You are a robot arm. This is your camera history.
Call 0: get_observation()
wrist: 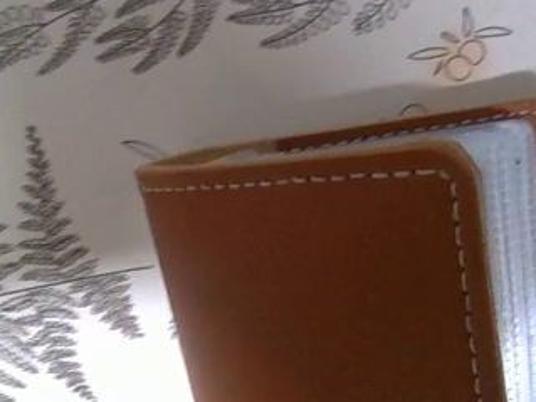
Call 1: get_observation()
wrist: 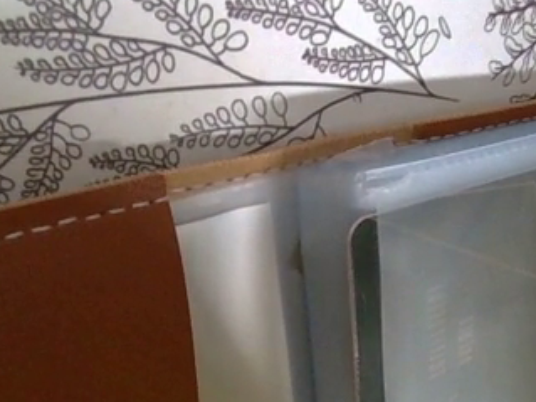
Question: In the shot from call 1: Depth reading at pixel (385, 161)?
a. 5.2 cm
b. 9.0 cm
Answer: b

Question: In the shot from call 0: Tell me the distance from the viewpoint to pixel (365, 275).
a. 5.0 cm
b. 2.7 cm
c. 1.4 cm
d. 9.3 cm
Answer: d

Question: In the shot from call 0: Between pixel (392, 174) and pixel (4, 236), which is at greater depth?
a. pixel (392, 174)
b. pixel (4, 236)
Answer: b

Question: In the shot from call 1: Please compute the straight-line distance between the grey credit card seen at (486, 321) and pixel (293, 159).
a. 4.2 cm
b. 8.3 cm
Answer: a

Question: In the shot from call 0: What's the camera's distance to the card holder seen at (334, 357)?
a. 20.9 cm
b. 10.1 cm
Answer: b

